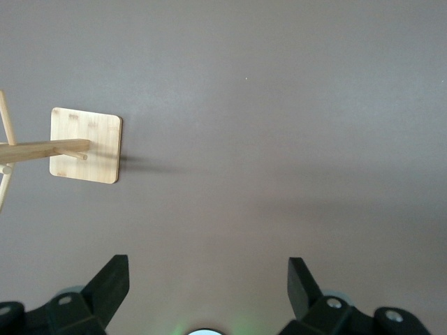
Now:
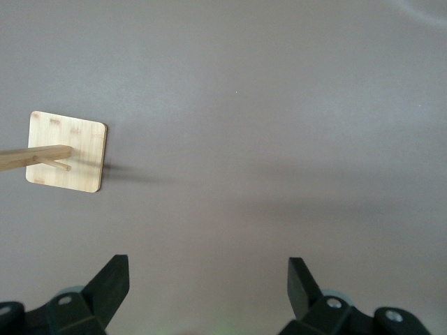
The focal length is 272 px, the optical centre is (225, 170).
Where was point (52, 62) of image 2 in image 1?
[69, 60]
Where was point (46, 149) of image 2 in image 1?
[65, 141]
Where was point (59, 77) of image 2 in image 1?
[75, 74]
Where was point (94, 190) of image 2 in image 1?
[112, 182]
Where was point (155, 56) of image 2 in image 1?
[165, 47]
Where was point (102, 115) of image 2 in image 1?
[117, 108]
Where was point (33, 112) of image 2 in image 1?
[54, 109]
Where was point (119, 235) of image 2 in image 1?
[137, 224]
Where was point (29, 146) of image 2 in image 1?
[51, 139]
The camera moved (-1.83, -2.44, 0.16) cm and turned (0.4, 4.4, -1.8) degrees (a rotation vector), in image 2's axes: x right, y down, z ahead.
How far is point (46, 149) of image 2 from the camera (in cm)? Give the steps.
Match in image 1: (65, 141)
Lens distortion: small
Without the rotation = (65, 141) rotated by (-0.4, -4.4, 1.8) degrees = (37, 136)
Shift in y = 136 - 149 = -13 px
Pixels from centre = 136 - 170 = -34 px
Depth = (focal length * move down - pixels from centre * move ahead) / shift = (272 * (-2.44) - (-34) * 0.16) / (-13) = (-663.68 - (-5.44)) / (-13) = -658.24 / (-13) = 50.6 cm
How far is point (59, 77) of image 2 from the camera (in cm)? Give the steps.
Match in image 1: (75, 74)
Lens distortion: small
Without the rotation = (75, 74) rotated by (-0.4, -4.4, 1.8) degrees = (50, 66)
Shift in y = 66 - 77 = -11 px
Pixels from centre = 66 - 170 = -104 px
Depth = (focal length * move down - pixels from centre * move ahead) / shift = (272 * (-2.44) - (-104) * 0.16) / (-11) = (-663.68 - (-16.64)) / (-11) = -647.04 / (-11) = 58.8 cm
